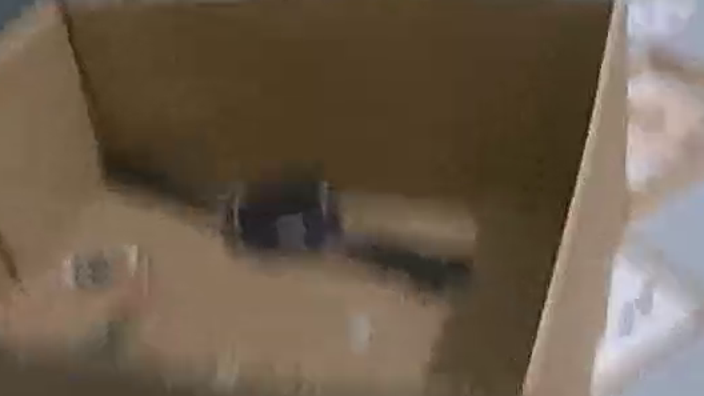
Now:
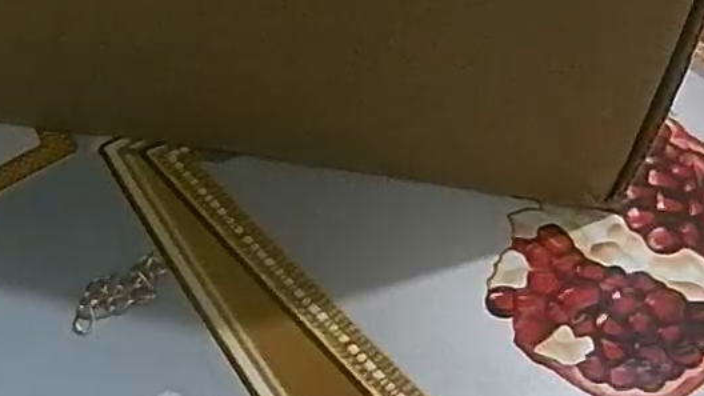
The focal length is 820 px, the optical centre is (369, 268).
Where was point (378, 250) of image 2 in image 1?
out of view
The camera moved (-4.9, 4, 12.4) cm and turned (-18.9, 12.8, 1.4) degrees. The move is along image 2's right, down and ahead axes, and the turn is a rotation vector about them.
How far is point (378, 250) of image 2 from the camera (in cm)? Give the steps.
In image 1: out of view, so can't triangulate
Estimated depth ≈ 13.9 cm
